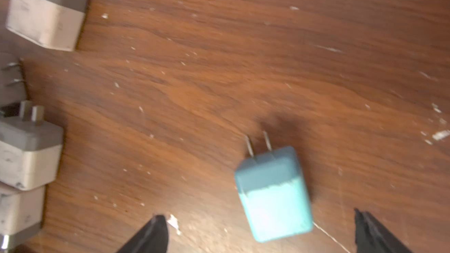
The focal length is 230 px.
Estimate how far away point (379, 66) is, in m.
0.14
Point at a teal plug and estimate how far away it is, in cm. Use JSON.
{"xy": [269, 178], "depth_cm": 13.6}
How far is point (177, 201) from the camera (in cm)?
17.7
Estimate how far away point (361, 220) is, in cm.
8.2
